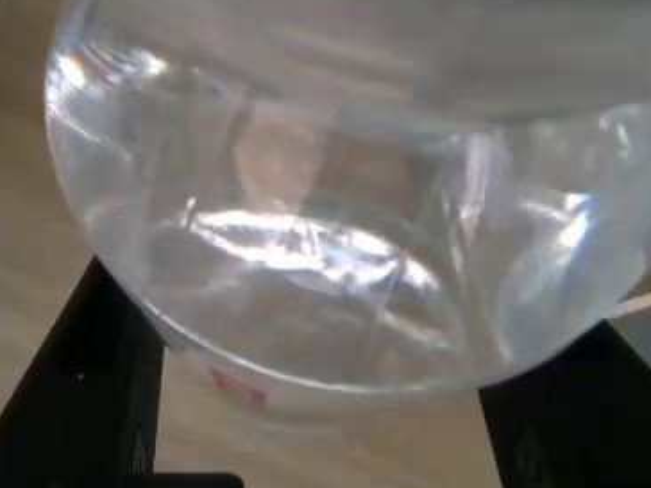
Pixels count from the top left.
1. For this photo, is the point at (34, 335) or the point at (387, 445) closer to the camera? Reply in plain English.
The point at (34, 335), it seems.
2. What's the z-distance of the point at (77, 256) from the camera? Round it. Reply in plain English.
It's about 0.39 metres away.
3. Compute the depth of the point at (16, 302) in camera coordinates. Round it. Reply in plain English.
I'd estimate 0.36 metres.
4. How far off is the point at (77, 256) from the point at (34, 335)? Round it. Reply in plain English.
About 0.06 metres.
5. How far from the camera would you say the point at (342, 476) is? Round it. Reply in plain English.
About 0.43 metres from the camera.
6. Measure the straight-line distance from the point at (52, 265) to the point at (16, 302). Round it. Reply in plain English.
My estimate is 0.03 metres.
